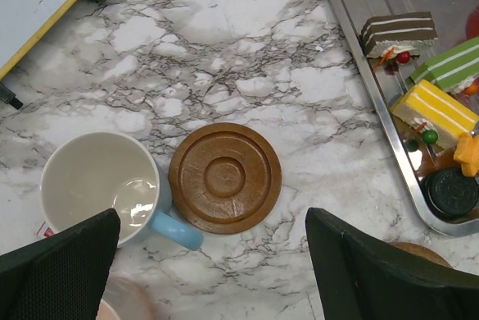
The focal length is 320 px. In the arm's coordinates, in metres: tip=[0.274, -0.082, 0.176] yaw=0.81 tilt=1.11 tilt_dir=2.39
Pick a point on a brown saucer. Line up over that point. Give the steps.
Brown saucer: at (223, 171)
Where the gripper would land: (224, 235)
Error right in the picture ≈ -0.001 m
Error up in the picture ≈ 0.062 m
Picture right, in the arm's axes = (cos(yaw), sin(yaw)) = (cos(0.81), sin(0.81)) = (0.689, 0.724)
Picture up, in the arm's axes = (-sin(yaw), cos(yaw)) = (-0.724, 0.689)
Move = error right × picture right + error up × picture up = -0.001 × (0.689, 0.724) + 0.062 × (-0.724, 0.689) = (-0.046, 0.042) m
New position = tip + move = (0.274, -0.082) + (-0.046, 0.042) = (0.228, -0.040) m
Distance to move = √((-0.046)² + 0.042²) = 0.062 m
Lined up before moving (within 0.02 m)? 0.062 ≥ 0.02, so no
